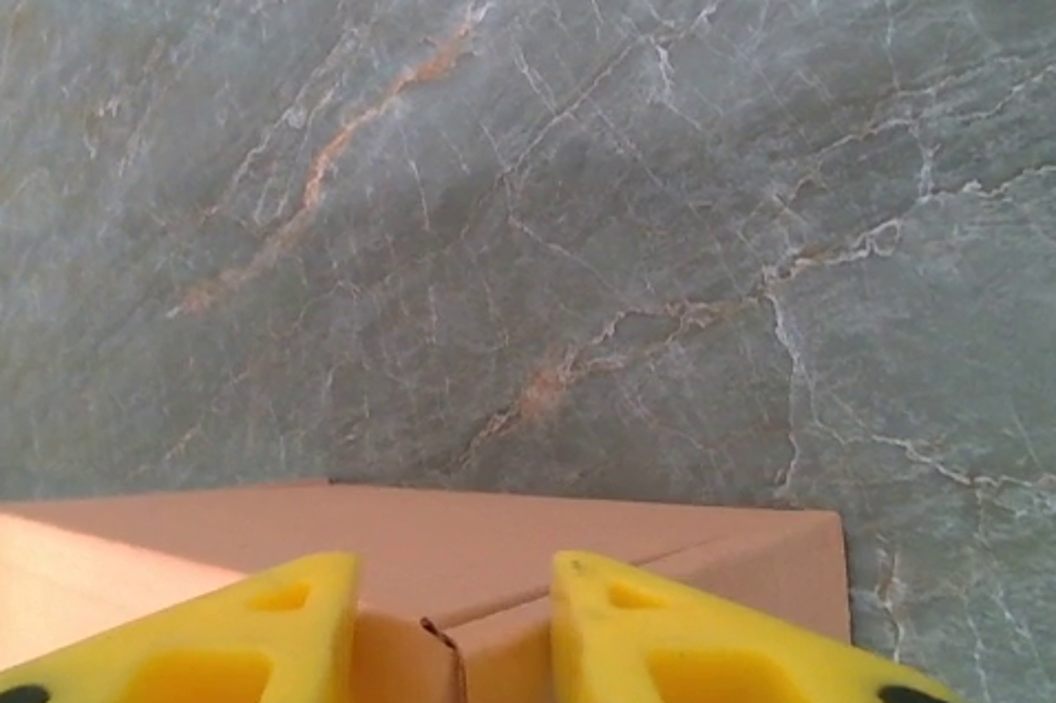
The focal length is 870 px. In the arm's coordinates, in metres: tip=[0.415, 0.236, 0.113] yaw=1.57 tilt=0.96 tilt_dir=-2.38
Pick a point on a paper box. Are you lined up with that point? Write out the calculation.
Paper box: at (120, 553)
Going straight down, the gripper lands at: (463, 594)
Error right in the picture ~ -0.066 m
Error up in the picture ~ -0.002 m
Picture right, in the arm's axes = (cos(yaw), sin(yaw)) = (cos(1.57), sin(1.57)) = (0.001, 1.000)
Picture up, in the arm's axes = (-sin(yaw), cos(yaw)) = (-1.000, 0.001)
Move = error right * picture right + error up * picture up = -0.066 * (0.001, 1.000) + (-0.002) * (-1.000, 0.001) = (0.002, -0.066) m
New position = tip + move = (0.415, 0.236) + (0.002, -0.066) = (0.417, 0.170) m
Distance to move = sqrt(0.002**2 + (-0.066)**2) = 0.066 m
Lined up (within 0.02 m)? 0.066 >= 0.02, so no
